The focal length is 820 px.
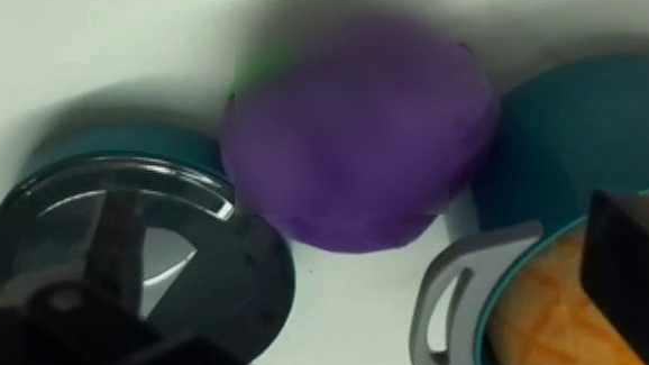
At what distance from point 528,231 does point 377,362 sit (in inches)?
6.37

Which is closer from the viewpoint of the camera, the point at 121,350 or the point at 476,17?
the point at 121,350

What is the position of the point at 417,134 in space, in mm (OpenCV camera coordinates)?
(25, -14, 233)

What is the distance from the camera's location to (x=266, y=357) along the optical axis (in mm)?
358

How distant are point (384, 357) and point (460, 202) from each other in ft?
0.349

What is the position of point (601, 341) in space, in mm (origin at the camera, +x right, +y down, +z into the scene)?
(67, 39, 220)

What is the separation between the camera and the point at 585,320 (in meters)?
0.222

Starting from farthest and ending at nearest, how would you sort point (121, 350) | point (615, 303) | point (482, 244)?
point (482, 244)
point (615, 303)
point (121, 350)

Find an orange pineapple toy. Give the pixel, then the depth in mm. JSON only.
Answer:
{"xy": [585, 334], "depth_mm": 222}

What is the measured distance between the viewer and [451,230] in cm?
30.5

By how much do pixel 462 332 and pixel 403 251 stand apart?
0.354 feet

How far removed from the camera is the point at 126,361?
0.313 ft

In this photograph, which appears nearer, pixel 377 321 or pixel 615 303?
pixel 615 303

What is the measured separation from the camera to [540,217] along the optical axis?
224 millimetres

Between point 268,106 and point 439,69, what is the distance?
50 millimetres

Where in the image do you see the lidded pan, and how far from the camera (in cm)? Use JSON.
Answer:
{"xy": [199, 277], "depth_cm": 28.0}

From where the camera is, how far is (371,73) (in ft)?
0.764

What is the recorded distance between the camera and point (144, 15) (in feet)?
0.875

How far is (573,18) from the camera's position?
277 millimetres
